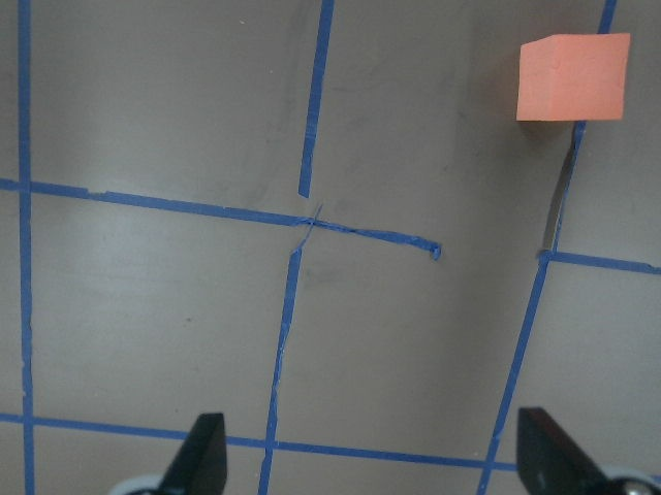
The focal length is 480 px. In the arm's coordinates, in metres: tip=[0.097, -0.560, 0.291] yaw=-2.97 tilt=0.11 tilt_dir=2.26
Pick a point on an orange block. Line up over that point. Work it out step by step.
Orange block: pixel (572, 74)
Where the gripper would land: (331, 250)
Offset right in the picture ≈ 0.185 m
Offset up in the picture ≈ 0.143 m
Picture right, in the arm's axes = (cos(yaw), sin(yaw)) = (cos(-2.97), sin(-2.97)) = (-0.985, -0.171)
Picture up, in the arm's axes = (-sin(yaw), cos(yaw)) = (0.171, -0.985)
Move = offset right * picture right + offset up * picture up = 0.185 * (-0.985, -0.171) + 0.143 * (0.171, -0.985) = (-0.158, -0.172) m
New position = tip + move = (0.097, -0.560) + (-0.158, -0.172) = (-0.061, -0.732) m
Length of the move = sqrt((-0.158)^2 + (-0.172)^2) = 0.234 m
Lined up before the move (within 0.02 m)? 0.234 >= 0.02, so no
